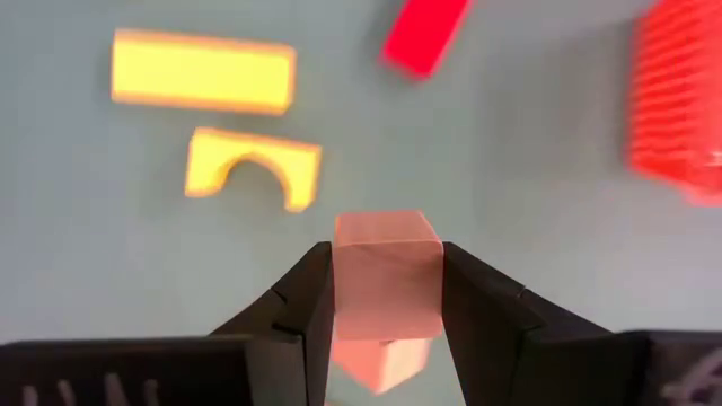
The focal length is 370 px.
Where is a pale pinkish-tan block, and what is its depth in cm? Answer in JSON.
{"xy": [387, 243], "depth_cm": 9.0}
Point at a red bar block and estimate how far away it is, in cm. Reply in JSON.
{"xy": [430, 20], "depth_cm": 19.3}
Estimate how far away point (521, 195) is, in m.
0.219
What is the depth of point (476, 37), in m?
0.208
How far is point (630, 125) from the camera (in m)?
0.216
